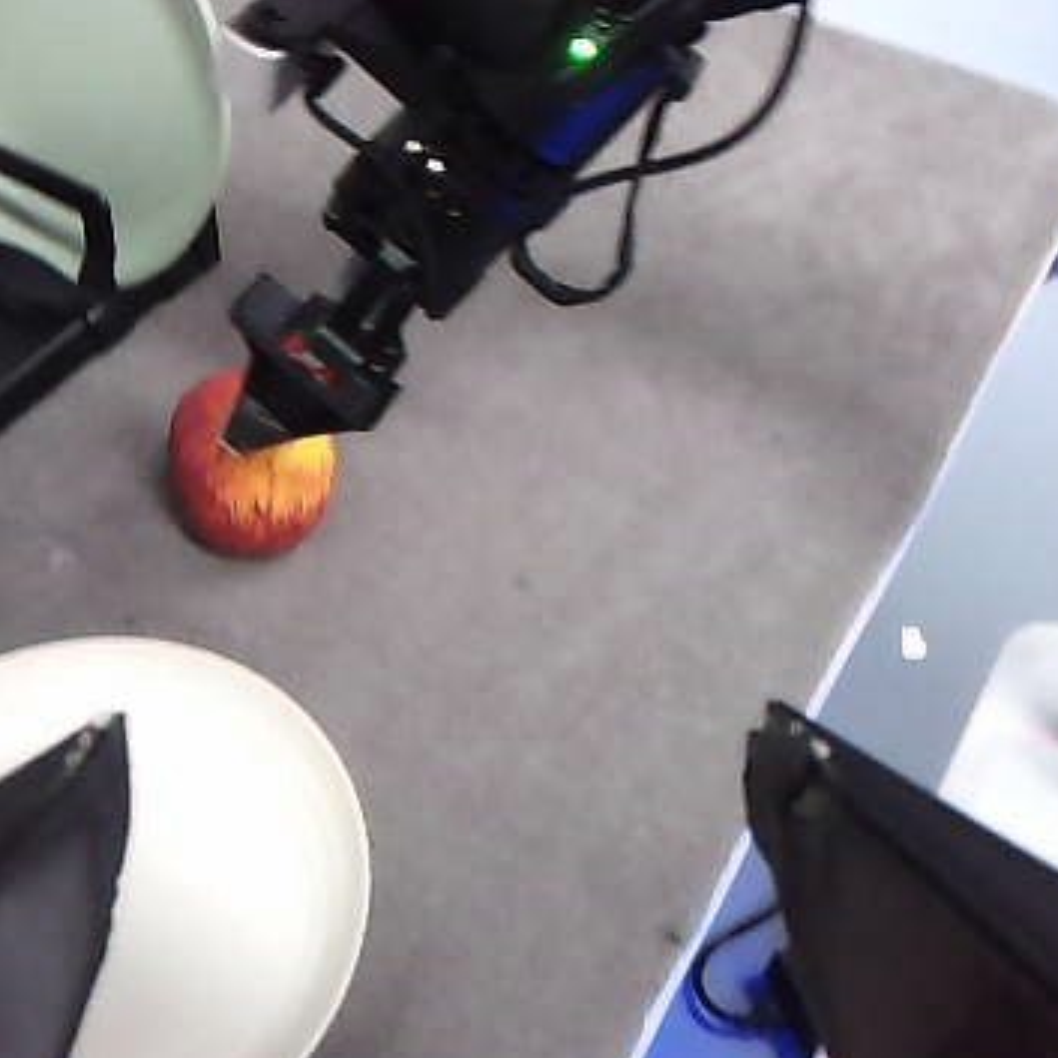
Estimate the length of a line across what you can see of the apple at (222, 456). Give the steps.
Actual size ≈ 7.3 cm
Opposite edges: (172, 420), (315, 525)
Size in the image = √((315 - 172)² + (525 - 420)²) = 177 px
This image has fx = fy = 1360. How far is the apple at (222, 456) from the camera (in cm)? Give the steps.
Depth = focal length × actual size / size in the image = 1360 × 7.3 / 177 = 56.1 cm
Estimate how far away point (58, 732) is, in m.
0.518
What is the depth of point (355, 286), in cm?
49.5
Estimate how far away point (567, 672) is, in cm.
56.1
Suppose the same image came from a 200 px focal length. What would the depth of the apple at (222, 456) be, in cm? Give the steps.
Depth = focal length × actual size / size in the image = 200 × 7.3 / 177 = 8.2 cm
